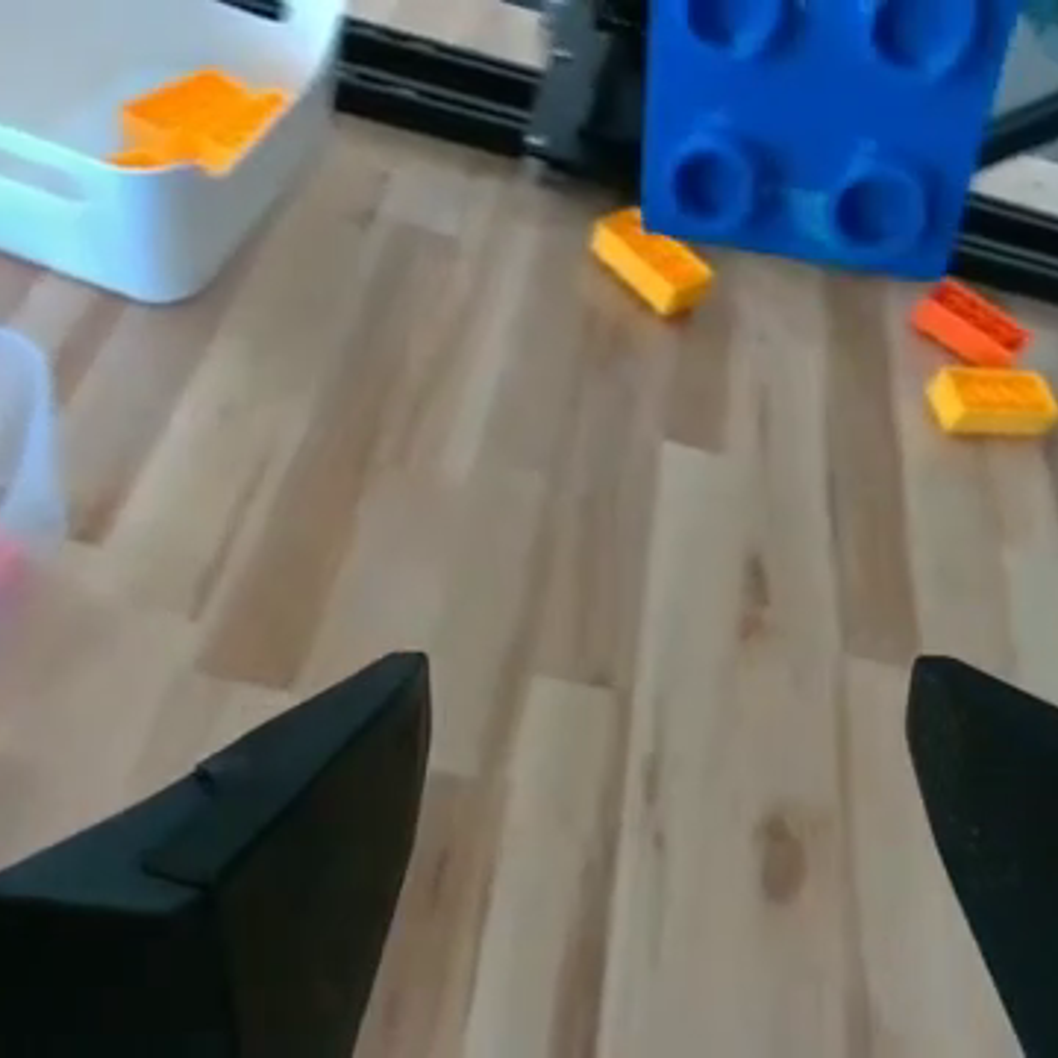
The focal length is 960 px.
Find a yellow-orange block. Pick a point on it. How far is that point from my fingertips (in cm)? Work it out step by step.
Where the fingertips would meet: at (688, 704), depth ≈ 11.0 cm
Yellow-orange block: at (648, 260), depth ≈ 52.2 cm
Forward = object depth - fingertip depth = 52.2 - 11.0 = 41.2 cm
Right of the fingertips ≈ 1.6 cm
Down from the fingertips ≈ -17.1 cm
Total distance = √(forward² + right² + down²) = √(41.2² + 1.6² + (-17.1)²) = 44.6 cm
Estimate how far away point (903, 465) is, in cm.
50.2
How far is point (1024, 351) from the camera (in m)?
0.585
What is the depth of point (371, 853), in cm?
8.5
